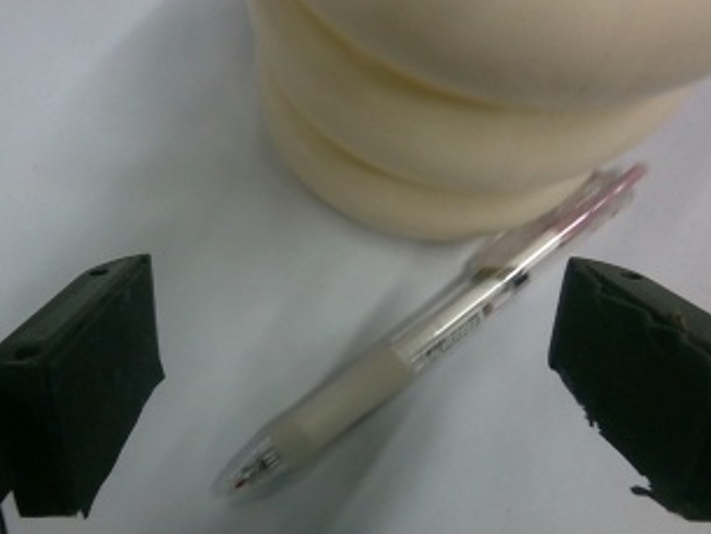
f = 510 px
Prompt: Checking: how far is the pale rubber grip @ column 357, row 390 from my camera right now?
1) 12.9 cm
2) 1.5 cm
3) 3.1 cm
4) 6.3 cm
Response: 1

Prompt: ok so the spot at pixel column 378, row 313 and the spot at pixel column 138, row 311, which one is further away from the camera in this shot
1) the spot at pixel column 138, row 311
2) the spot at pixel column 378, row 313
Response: 2

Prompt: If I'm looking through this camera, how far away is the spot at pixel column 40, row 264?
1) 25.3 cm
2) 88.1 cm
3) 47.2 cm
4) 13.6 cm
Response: 4

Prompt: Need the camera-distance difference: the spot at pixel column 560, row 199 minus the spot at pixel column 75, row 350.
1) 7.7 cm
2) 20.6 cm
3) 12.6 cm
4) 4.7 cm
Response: 1

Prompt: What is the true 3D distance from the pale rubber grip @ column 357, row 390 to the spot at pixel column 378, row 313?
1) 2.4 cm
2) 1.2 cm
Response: 1

